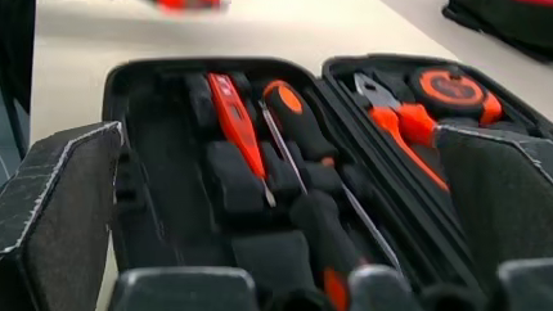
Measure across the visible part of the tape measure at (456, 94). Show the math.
True size ≈ 6.2 cm
Edges: (412, 89), (496, 99)
Size in the image = √((496 - 412)² + (99 - 89)²) = 85 px
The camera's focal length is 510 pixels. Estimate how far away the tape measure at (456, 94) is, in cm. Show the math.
Depth = focal length · true size / size in the image = 510 · 6.2 / 85 = 37.2 cm
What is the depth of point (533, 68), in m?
0.518
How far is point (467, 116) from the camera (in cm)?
33.9
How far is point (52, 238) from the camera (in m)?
0.065
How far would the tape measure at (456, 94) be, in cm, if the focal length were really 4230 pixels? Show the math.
Depth = focal length · true size / size in the image = 4230 · 6.2 / 85 = 308.5 cm
